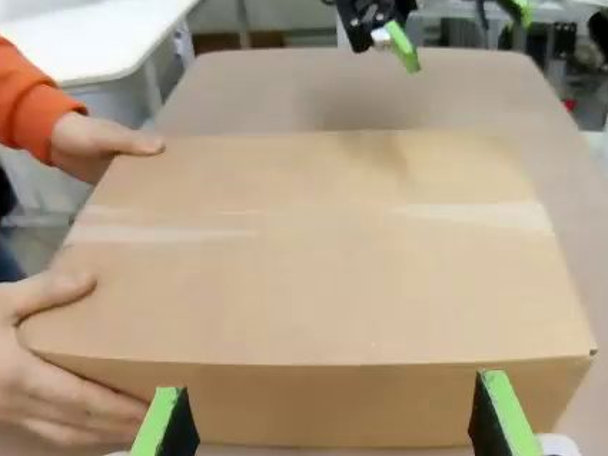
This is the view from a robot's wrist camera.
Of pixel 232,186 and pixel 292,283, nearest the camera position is pixel 292,283.
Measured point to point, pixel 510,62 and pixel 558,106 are 16.0 centimeters apart.
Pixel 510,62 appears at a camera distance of 80.4 centimeters.
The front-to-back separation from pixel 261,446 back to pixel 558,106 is 34.6 centimeters.
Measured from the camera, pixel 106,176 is 42.6 centimeters away.
